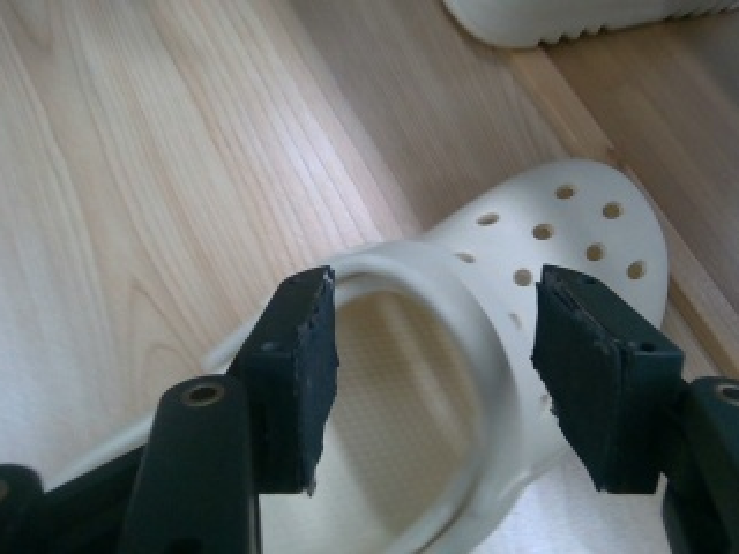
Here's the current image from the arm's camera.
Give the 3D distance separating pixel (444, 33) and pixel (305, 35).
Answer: ~8.1 cm
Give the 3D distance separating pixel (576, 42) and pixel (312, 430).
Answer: ~30.5 cm
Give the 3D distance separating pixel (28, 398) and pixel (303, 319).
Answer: ~17.9 cm
